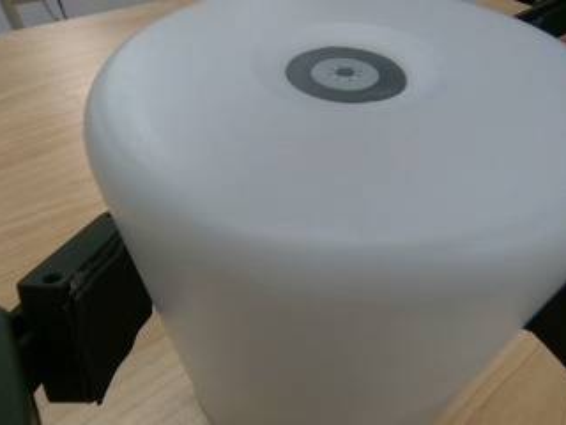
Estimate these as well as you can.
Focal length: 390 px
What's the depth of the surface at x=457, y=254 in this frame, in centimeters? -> About 4.4 cm
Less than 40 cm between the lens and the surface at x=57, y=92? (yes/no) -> Yes
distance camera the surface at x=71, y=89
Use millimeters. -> About 293 mm
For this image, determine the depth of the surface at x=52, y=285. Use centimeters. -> About 6.4 cm
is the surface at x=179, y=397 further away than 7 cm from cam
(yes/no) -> Yes
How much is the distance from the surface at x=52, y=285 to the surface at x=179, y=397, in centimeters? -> About 10.2 cm
